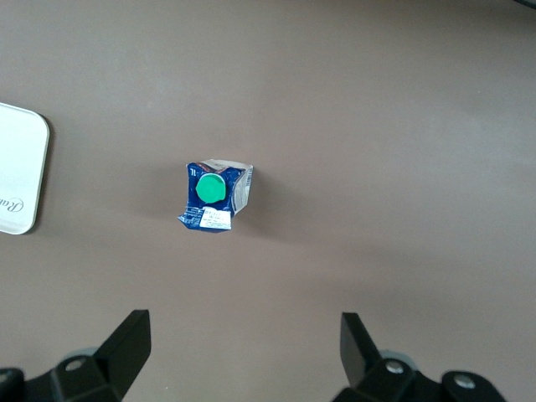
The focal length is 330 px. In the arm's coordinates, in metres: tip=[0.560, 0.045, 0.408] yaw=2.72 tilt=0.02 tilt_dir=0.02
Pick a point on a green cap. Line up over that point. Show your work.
Green cap: pixel (211, 192)
Going straight down, the gripper lands at: (266, 207)
Gap right in the picture ~ -0.058 m
Gap up in the picture ~ 0.045 m
Picture right, in the arm's axes = (cos(yaw), sin(yaw)) = (cos(2.72), sin(2.72)) = (-0.912, 0.409)
Picture up, in the arm's axes = (-sin(yaw), cos(yaw)) = (-0.409, -0.912)
Move = gap right * picture right + gap up * picture up = -0.058 * (-0.912, 0.409) + 0.045 * (-0.409, -0.912) = (0.034, -0.065) m
New position = tip + move = (0.560, 0.045) + (0.034, -0.065) = (0.594, -0.020) m
Length of the move = sqrt(0.034**2 + (-0.065)**2) = 0.073 m
Lined up before the move (within 0.02 m)? 0.073 >= 0.02, so no
